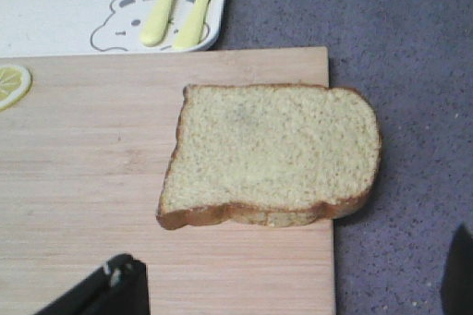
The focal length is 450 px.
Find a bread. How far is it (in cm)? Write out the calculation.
Position in the image: (266, 154)
Edge pixels: (171, 158), (379, 154)
Span in the image = sqrt((379 - 171)^2 + (158 - 154)^2) = 208 px
True span: about 13.9 cm
Depth = focal length * true span / span in the image = 450 * 13.9 / 208 = 30.1 cm
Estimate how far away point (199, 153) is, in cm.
31.1
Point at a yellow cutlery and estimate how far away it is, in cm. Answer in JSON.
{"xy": [188, 35], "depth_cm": 42.3}
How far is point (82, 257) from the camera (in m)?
0.290
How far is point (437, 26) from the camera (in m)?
0.413
